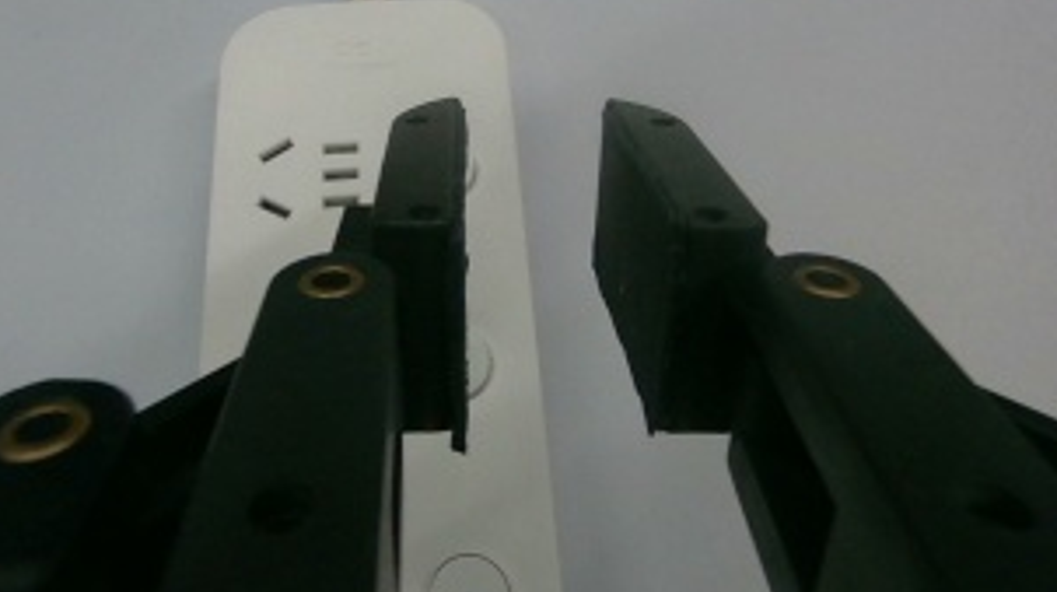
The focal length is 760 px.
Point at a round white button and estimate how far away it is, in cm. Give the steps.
Position in the image: (470, 586)
Endpoints: (432, 586), (505, 586)
Apparent size = 505 - 432 = 73 px
Actual size ≈ 1.3 cm
Distance from the camera = focal length * actual size / apparent size = 760 * 1.3 / 73 = 13.5 cm
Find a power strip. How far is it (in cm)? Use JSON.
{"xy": [334, 68], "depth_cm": 17.7}
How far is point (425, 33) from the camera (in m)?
0.180
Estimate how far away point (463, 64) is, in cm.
17.7
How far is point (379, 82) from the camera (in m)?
0.175
